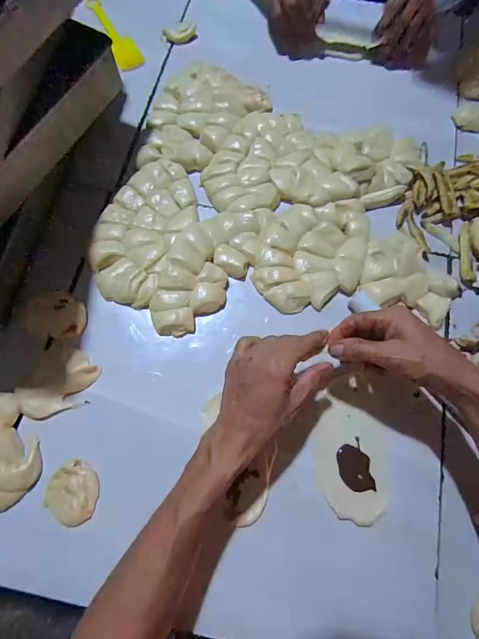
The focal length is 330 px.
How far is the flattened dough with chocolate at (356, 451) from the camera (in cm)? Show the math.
Opposite edges: (345, 376), (357, 525)
Physical size ≈ 18.0 cm
Apparent size = √((357 − 345)² + (525 − 376)²) = 149 px
Depth = focal length × physical size / apparent size = 330 × 18.0 / 149 = 39.9 cm
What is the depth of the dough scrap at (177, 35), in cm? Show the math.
Opposite edges: (162, 38), (196, 30)
Physical size ≈ 6.2 cm
Apparent size = √((196 − 162)² + (38 − 30)²) = 35 px
Depth = focal length × physical size / apparent size = 330 × 6.2 / 35 = 58.5 cm
